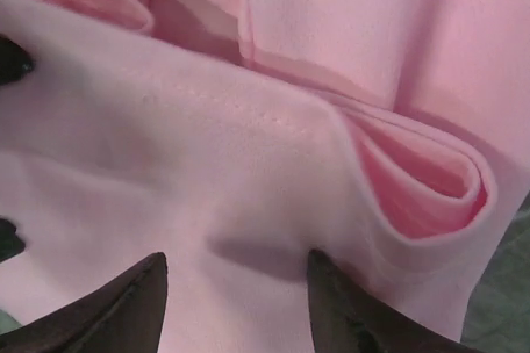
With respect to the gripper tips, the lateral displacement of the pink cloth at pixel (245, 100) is 3 millimetres right.
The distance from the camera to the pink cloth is 123 millimetres.
